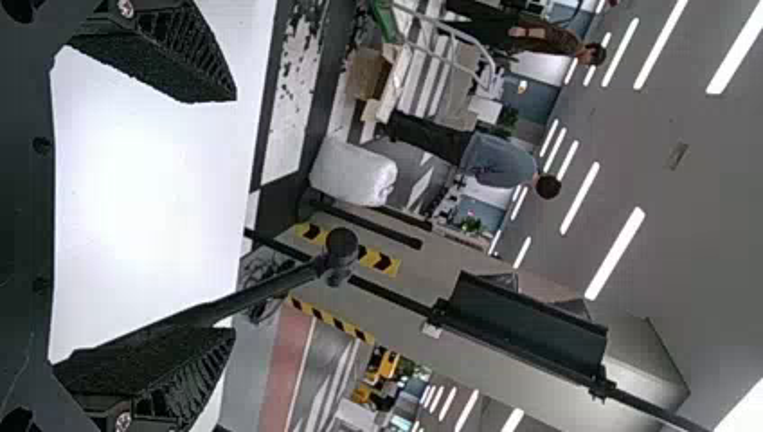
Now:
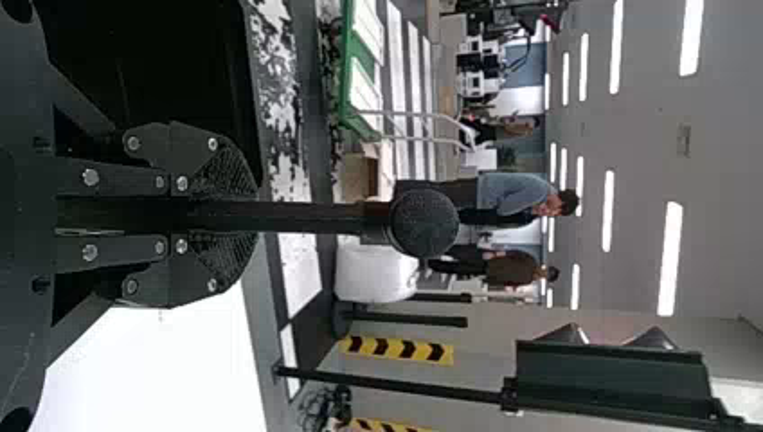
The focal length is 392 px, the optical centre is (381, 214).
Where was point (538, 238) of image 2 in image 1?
[505, 204]
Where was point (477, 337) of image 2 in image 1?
[426, 261]
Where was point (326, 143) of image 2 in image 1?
[348, 26]
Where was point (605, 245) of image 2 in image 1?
[562, 229]
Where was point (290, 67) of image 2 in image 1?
out of view
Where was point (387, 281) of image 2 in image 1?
[361, 185]
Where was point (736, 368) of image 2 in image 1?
[625, 353]
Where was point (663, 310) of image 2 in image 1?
[588, 293]
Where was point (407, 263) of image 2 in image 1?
[385, 174]
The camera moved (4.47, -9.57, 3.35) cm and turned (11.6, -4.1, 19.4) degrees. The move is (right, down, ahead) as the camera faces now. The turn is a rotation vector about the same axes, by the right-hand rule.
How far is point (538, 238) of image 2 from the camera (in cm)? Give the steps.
Same point in image 1: (505, 204)
Lens distortion: small
Corrected for the turn = (505, 204) rotated by (-11.6, 4.1, -19.4) degrees = (540, 236)
Parallax in x = 540 - 538 = 2 px, too small to triangulate
Depth ≈ 1144.2 cm
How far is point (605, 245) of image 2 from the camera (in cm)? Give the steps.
Same point in image 1: (562, 229)
Lens distortion: small
Corrected for the turn = (562, 229) rotated by (-11.6, 4.1, -19.4) degrees = (607, 241)
Parallax in y = 241 - 245 = -4 px, too small to triangulate
Depth ≈ 619.2 cm
